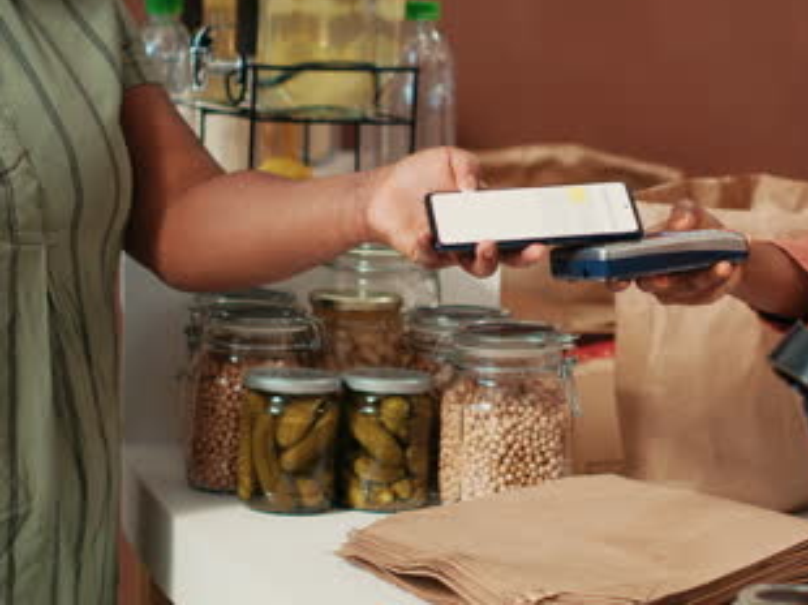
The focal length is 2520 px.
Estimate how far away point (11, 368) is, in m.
1.945
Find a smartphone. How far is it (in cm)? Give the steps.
Pixel: (535, 217)
Endpoints: (428, 217), (637, 212)
Apparent size = √((637 − 428)² + (217 − 212)²) = 209 px
True size ≈ 15.8 cm
Distance = focal length × true size / apparent size = 2520 × 15.8 / 209 = 190.5 cm
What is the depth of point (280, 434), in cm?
207.7
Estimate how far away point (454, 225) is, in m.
1.881
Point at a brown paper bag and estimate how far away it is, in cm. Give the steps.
Pixel: (723, 361)
Endpoints: (705, 491), (749, 176)
Apparent size = √((749 − 705)² + (491 − 176)²) = 318 px
True size ≈ 27.2 cm
Distance = focal length × true size / apparent size = 2520 × 27.2 / 318 = 215.5 cm
